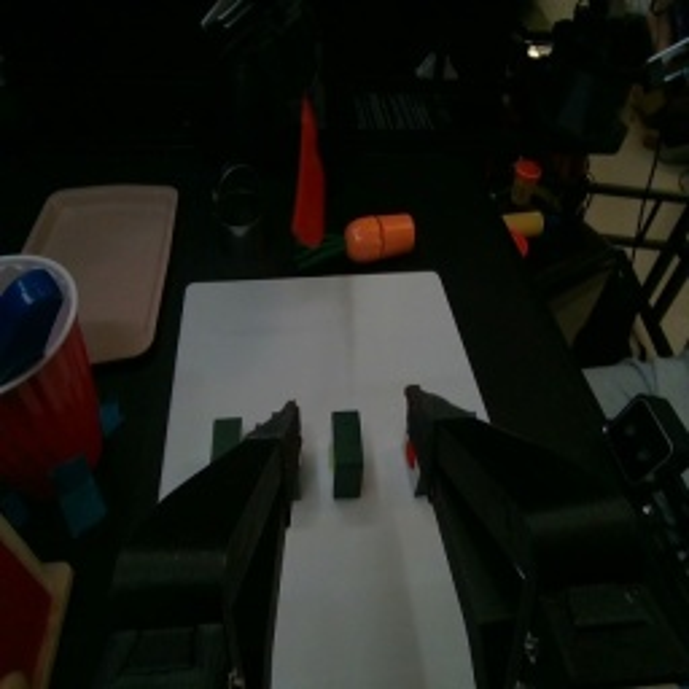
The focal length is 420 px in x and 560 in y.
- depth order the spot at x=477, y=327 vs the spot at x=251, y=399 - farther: the spot at x=477, y=327
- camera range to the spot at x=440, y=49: 667 mm
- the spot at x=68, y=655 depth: 246 mm
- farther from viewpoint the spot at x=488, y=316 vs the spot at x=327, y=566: the spot at x=488, y=316
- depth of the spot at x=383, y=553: 288 mm
